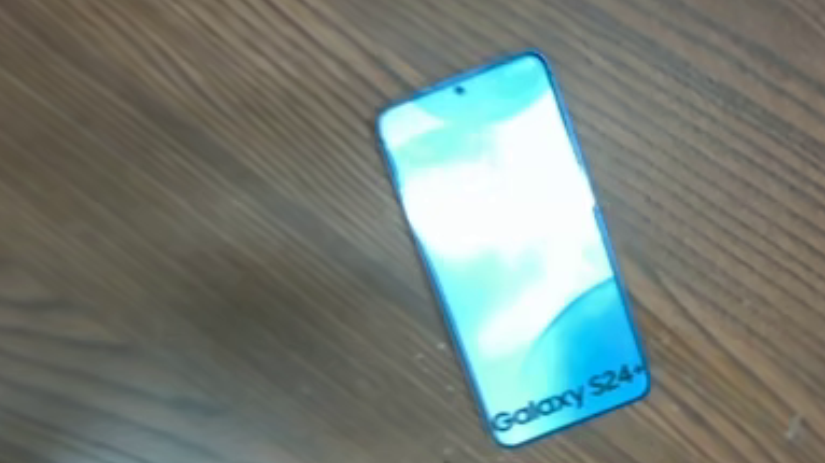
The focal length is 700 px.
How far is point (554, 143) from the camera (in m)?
0.29
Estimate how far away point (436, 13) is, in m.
0.28
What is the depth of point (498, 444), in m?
0.31
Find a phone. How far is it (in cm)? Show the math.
Pixel: (477, 138)
Endpoints: (455, 79), (577, 420)
Size in the image = sqrt((577 - 455)^2 + (420 - 79)^2) = 362 px
Physical size: about 15.4 cm
Distance from the camera = focal length * physical size / size in the image = 700 * 15.4 / 362 = 29.8 cm
